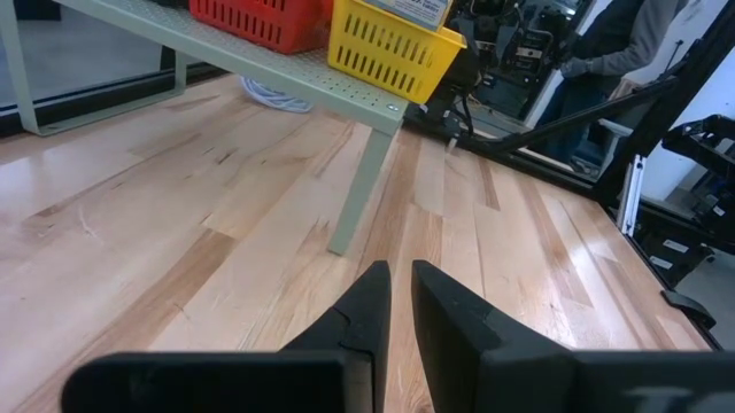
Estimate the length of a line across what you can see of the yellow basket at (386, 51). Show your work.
Physical size ≈ 9.7 cm
Edges: (331, 33), (446, 70)
Apparent size = √((446 − 331)² + (70 − 33)²) = 121 px
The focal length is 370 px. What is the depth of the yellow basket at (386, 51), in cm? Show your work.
Depth = focal length × physical size / apparent size = 370 × 9.7 / 121 = 29.7 cm
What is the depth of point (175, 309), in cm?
23.7
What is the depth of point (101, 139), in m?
0.364
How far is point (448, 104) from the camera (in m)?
0.683
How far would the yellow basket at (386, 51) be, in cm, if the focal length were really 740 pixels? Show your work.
Depth = focal length × physical size / apparent size = 740 × 9.7 / 121 = 59.3 cm
